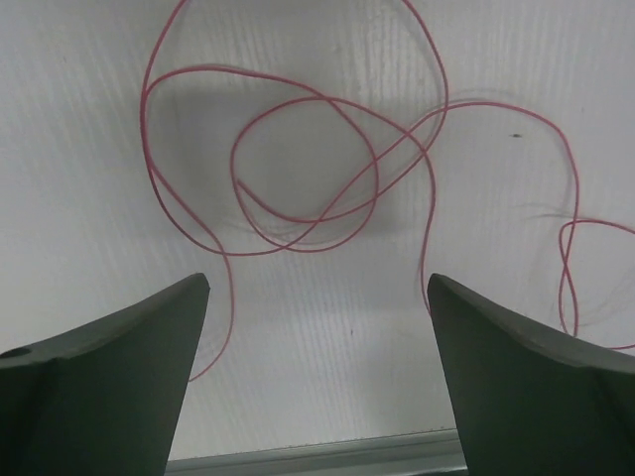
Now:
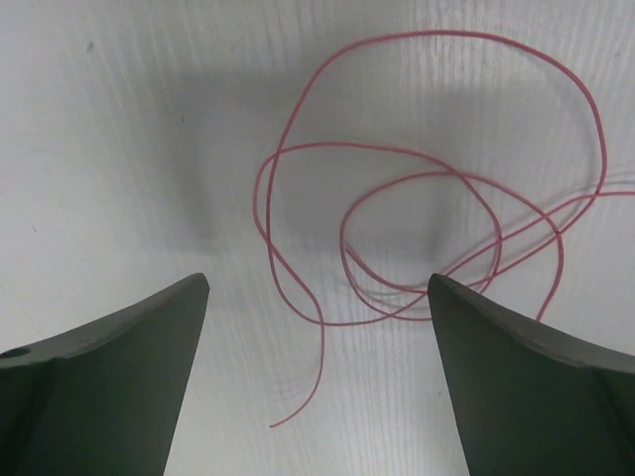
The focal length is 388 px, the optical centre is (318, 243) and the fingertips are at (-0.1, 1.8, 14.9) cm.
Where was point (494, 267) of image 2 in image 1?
[375, 188]
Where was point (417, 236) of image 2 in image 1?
[300, 164]
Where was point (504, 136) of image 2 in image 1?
[360, 59]
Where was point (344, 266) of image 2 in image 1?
[238, 200]
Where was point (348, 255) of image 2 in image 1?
[241, 188]
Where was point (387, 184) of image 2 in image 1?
[265, 113]
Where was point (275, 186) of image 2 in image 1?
[154, 115]
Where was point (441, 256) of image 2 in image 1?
[325, 182]
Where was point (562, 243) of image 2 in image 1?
[429, 160]
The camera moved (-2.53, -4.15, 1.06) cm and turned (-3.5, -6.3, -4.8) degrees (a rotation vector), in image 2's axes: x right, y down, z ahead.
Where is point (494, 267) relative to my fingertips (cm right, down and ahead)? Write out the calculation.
In image 1: (375, 188)
Lens distortion: small
Corrected for the turn = (375, 188) rotated by (3.5, 6.3, 4.8) degrees = (426, 169)
Shift in y = 169 - 267 = -98 px
Pixels from centre = 169 - 243 = -74 px
Depth = (focal length · move down - pixels from centre · move ahead) / shift = (388 · (-4.15) - (-74) · 1.06) / (-98) = (-1610.2 - (-78.44)) / (-98) = -1531.76 / (-98) = 15.6 cm
Right of the camera = (x - centre x) · depth / focal length = (494 - 318) · 15.6 / 388 = 7.1 cm
Down from the camera = (y - centre y) · depth / focal length = (267 - 243) · 15.6 / 388 = 1.0 cm
Offset = (right, down, depth) - fingertips = (7.1, 1.0, 15.6) - (-0.1, 1.8, 14.9) = (7.2, -0.8, 0.7) cm
Between the fingers? no
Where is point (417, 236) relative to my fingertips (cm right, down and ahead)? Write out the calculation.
In image 1: (300, 164)
Lens distortion: small
Corrected for the turn = (300, 164) rotated by (3.5, 6.3, 4.8) degrees = (351, 139)
Shift in y = 139 - 236 = -97 px
Pixels from centre = 139 - 243 = -104 px
Depth = (focal length · move down - pixels from centre · move ahead) / shift = (388 · (-4.15) - (-104) · 1.06) / (-97) = (-1610.2 - (-110.24)) / (-97) = -1499.96 / (-97) = 15.5 cm
Right of the camera = (x - centre x) · depth / focal length = (417 - 318) · 15.5 / 388 = 4.0 cm
Down from the camera = (y - centre y) · depth / focal length = (236 - 243) · 15.5 / 388 = -0.3 cm
Offset = (right, down, depth) - fingertips = (4.0, -0.3, 15.5) - (-0.1, 1.8, 14.9) = (4.1, -2.1, 0.6) cm
Between the fingers? no
